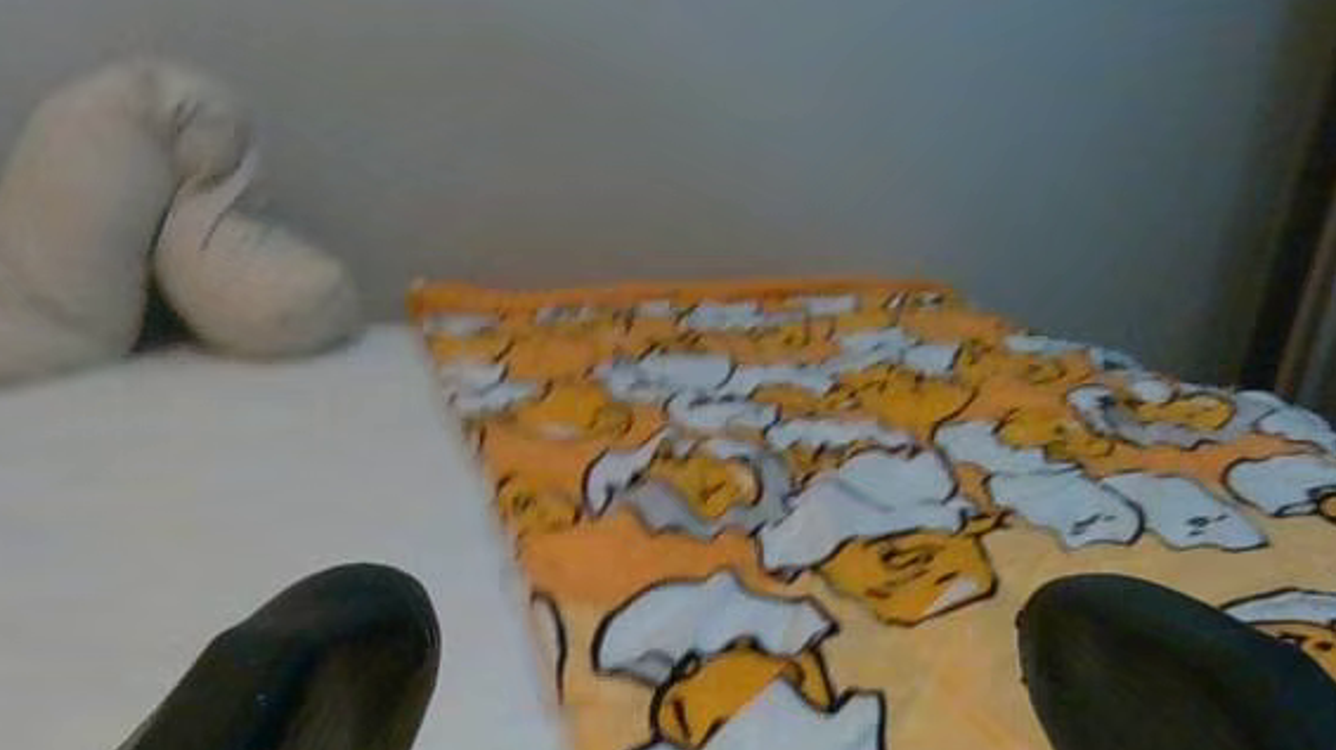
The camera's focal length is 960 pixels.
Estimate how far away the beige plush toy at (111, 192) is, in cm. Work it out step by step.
Physical span ≈ 27.4 cm
Edge pixels: (99, 72), (127, 350)
Span in pixels = sqrt((127 - 99)^2 + (350 - 72)^2) = 279 px
Depth = focal length * physical span / span in pixels = 960 * 27.4 / 279 = 94.3 cm
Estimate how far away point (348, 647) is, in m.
0.08
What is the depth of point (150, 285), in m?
1.02
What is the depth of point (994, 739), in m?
0.44
